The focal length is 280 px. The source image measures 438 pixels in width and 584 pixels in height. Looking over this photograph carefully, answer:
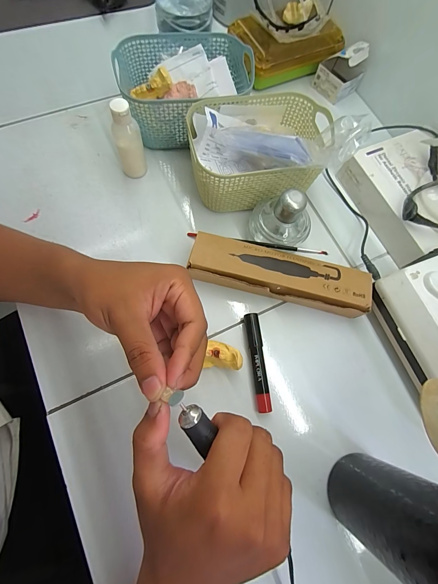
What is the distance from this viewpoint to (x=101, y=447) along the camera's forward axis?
0.965 ft

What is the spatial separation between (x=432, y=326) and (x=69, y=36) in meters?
0.728

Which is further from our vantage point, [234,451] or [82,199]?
[82,199]

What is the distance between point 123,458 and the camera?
0.975 feet

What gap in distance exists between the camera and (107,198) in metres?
0.380

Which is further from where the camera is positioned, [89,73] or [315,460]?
[89,73]

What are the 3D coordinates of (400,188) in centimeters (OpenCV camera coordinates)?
(23.4, -13.5, 36.1)

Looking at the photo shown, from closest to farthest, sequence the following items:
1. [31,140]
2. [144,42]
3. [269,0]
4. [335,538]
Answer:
[335,538] < [144,42] < [31,140] < [269,0]

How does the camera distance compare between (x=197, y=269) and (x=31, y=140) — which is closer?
(x=197, y=269)

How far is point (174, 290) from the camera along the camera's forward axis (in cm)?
20.2

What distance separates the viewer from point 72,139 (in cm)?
40.6

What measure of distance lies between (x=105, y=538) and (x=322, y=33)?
718 millimetres

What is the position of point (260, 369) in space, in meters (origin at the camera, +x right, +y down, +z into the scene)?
(0.046, 0.086, 0.311)

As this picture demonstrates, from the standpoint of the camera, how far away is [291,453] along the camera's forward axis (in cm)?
30.1

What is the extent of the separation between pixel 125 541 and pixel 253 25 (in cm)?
69.4

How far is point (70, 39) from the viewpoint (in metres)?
0.499

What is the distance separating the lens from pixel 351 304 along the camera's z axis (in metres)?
0.318

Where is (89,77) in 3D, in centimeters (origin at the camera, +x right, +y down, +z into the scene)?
(-26.8, -44.6, 57.2)

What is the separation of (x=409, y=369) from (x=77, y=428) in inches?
14.36

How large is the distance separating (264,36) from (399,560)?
2.112 ft

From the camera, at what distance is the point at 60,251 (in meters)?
0.240

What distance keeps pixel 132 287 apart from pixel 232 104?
28.4 cm

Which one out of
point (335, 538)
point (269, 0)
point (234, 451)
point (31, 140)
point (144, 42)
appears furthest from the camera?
point (269, 0)
